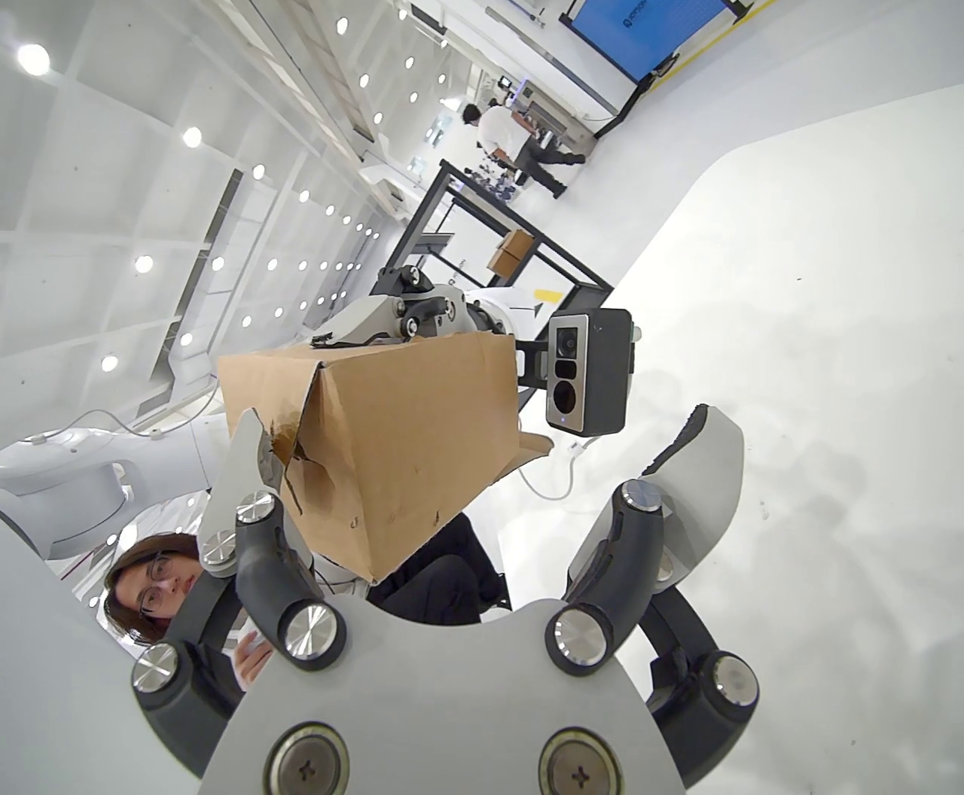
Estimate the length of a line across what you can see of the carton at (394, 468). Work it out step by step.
Physical span ~ 7.8 cm
Opposite edges: (376, 345), (407, 557)
Span in pixels = sqrt((407 - 376)**2 + (557 - 345)**2) = 214 px
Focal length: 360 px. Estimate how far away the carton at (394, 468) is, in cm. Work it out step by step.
Distance = focal length * physical span / span in pixels = 360 * 7.8 / 214 = 13.1 cm
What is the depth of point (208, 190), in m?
3.65
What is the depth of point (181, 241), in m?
3.67
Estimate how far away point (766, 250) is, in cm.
32.2
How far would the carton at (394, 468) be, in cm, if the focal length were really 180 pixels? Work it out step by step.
Distance = focal length * physical span / span in pixels = 180 * 7.8 / 214 = 6.6 cm
